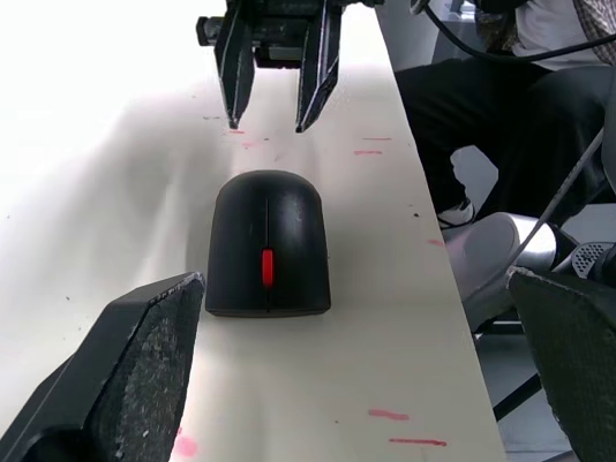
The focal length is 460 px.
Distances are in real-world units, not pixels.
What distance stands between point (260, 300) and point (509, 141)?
86.6 cm

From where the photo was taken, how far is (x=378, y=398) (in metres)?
0.184

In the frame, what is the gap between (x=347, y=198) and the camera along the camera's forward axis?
28.4 cm

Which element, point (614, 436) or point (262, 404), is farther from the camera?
point (262, 404)

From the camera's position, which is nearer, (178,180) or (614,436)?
(614,436)

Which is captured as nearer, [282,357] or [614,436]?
[614,436]

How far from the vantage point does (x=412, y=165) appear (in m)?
0.315

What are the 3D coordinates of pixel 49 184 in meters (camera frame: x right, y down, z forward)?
(-0.162, -0.029, 0.283)

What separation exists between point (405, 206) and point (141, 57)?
0.311m

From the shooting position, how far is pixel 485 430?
0.573 ft

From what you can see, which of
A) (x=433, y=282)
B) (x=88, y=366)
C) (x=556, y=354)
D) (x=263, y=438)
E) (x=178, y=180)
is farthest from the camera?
(x=178, y=180)

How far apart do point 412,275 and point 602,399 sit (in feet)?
0.550

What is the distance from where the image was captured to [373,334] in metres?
0.208

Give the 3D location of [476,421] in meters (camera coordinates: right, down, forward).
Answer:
(0.068, 0.076, 0.177)

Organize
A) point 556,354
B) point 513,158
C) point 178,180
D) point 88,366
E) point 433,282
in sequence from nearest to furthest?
point 88,366, point 556,354, point 433,282, point 178,180, point 513,158

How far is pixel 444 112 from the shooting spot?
0.943m

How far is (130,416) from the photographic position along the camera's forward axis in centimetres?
6.4

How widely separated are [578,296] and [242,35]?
0.193m

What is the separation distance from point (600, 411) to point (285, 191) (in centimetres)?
18.9

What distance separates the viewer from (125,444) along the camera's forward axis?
0.203ft

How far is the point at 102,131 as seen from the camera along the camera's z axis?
333 millimetres

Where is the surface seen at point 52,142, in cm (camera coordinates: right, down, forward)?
(-18.1, -6.3, 32.1)

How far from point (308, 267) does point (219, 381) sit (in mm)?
65
